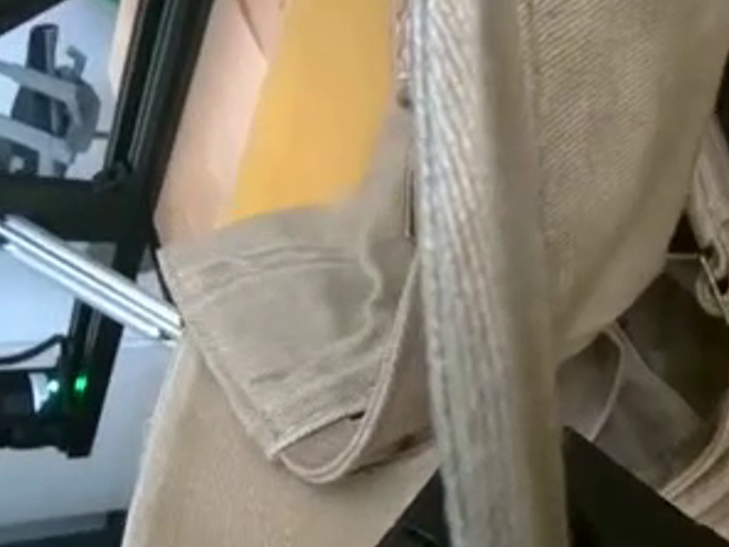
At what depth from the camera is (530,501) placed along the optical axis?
0.068 metres

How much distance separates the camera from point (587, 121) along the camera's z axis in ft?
0.356

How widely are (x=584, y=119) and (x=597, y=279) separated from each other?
0.97 inches

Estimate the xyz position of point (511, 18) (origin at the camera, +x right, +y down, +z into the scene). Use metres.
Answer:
(0.015, -0.026, 0.081)

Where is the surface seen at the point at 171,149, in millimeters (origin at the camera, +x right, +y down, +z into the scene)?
(-134, -87, 584)

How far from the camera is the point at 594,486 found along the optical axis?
0.080 meters

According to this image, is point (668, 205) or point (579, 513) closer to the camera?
point (579, 513)

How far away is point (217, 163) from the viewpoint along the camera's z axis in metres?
0.505

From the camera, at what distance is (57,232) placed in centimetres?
59.4

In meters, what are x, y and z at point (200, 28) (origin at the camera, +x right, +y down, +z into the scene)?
(-0.100, -0.152, 0.518)

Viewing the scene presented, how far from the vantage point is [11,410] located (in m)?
0.752

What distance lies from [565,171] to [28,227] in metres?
0.528

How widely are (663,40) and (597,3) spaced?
12 mm

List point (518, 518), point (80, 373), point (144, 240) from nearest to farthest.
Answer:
1. point (518, 518)
2. point (144, 240)
3. point (80, 373)

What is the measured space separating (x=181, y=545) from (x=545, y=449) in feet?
0.396

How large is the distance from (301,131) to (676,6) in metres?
0.152

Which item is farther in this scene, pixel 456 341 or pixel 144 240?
pixel 144 240

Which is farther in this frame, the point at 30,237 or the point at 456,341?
the point at 30,237

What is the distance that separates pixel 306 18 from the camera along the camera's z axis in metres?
0.240

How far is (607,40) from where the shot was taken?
0.107 m

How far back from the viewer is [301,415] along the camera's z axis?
169mm

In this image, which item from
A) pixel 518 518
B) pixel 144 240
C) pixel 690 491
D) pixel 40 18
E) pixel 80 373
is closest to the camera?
pixel 518 518
